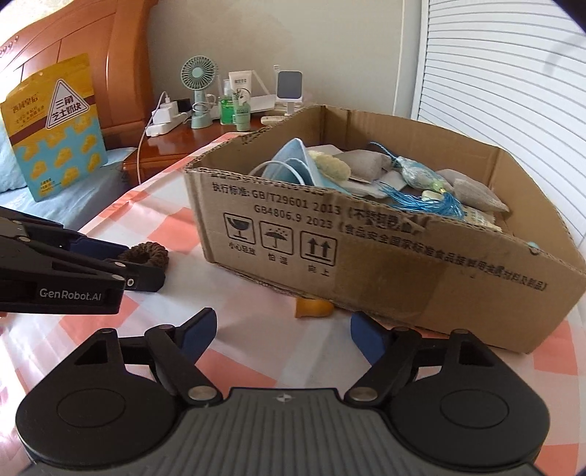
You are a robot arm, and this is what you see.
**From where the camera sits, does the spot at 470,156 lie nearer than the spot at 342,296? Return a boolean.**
false

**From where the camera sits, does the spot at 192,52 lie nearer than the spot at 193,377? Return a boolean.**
false

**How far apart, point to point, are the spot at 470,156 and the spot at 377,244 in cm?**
26.3 centimeters

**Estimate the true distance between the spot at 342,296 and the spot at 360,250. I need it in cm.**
3.9 centimeters

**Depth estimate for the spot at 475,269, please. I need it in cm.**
10.7 centimeters

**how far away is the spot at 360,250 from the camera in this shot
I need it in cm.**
13.3 centimeters

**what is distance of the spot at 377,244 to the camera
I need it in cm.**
12.6 centimeters

